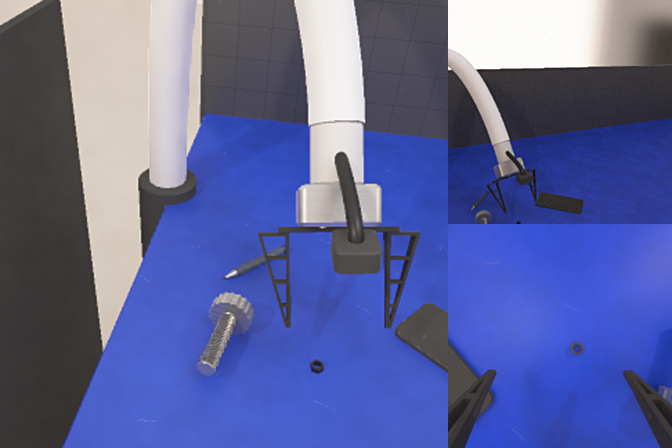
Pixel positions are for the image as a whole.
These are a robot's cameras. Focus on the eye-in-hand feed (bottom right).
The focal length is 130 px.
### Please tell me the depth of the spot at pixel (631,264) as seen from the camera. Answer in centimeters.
15.2 centimeters

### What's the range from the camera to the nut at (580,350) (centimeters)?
14.2 centimeters

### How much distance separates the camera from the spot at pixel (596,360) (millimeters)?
148 millimeters

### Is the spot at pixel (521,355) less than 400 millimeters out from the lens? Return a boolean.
true

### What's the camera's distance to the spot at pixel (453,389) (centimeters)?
14.5 centimeters

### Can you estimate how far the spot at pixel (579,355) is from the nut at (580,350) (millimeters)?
9 millimeters

